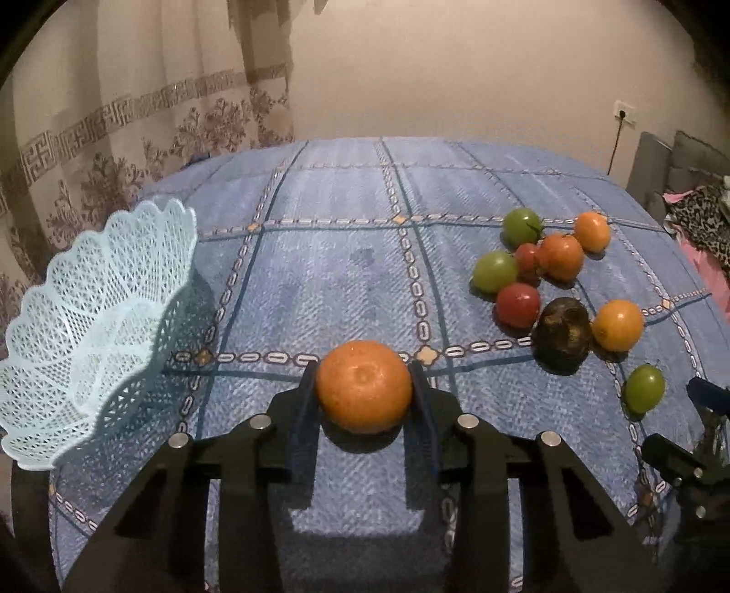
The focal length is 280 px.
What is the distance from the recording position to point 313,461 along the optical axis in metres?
0.107

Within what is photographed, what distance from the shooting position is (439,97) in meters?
0.813

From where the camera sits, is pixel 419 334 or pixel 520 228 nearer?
pixel 419 334

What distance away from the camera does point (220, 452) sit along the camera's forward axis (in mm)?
64

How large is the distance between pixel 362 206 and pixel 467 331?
14.9 centimetres

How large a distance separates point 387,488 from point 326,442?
1.35 inches

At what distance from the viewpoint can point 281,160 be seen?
33.8 cm

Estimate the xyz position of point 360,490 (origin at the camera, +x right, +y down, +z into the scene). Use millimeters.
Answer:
(-1, 81, 99)

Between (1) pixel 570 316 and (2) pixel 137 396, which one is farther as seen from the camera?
(1) pixel 570 316

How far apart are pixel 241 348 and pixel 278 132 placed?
1.022 metres

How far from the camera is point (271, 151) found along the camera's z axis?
14.92 inches

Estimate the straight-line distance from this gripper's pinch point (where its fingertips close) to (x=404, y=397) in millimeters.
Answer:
36

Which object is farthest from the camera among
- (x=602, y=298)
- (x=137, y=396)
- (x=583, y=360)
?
(x=602, y=298)

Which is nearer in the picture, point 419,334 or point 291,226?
point 419,334

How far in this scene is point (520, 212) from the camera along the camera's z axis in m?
0.189

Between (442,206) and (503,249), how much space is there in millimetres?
73

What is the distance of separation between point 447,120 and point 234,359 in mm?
1098

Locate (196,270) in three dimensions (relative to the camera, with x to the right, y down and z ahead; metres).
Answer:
(-0.130, -0.023, 0.193)

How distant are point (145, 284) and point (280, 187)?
169 mm

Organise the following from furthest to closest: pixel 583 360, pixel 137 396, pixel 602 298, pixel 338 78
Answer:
pixel 338 78
pixel 602 298
pixel 583 360
pixel 137 396

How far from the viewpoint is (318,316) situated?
16.2 centimetres

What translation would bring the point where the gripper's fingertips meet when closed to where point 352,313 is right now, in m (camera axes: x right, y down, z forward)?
(-0.006, -0.027, 0.033)

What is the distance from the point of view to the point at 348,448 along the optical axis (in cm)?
11.2

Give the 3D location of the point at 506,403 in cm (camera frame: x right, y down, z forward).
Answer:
(7.2, 5.2, 12.1)

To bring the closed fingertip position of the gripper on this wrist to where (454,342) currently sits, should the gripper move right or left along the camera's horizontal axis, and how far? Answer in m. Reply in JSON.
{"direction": "right", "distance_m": 0.051}

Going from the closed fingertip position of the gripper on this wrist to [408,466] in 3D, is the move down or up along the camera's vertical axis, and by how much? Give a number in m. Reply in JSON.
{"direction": "down", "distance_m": 0.038}

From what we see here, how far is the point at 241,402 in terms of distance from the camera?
124 millimetres
